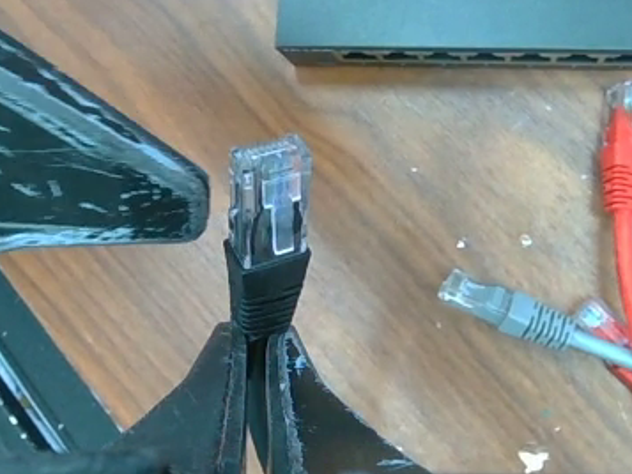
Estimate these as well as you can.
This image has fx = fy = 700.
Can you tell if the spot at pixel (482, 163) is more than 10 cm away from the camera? Yes
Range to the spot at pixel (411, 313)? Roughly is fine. Approximately 26 cm
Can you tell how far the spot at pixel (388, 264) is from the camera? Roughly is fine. Approximately 26 cm
